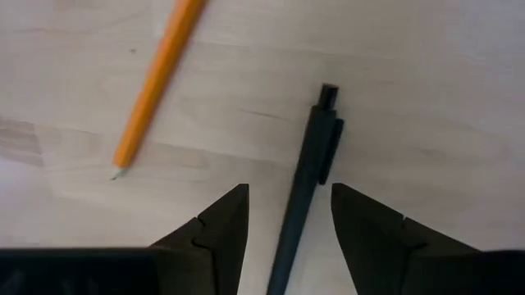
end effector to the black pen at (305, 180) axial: 0.4 in
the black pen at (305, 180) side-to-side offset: 0.3 in right
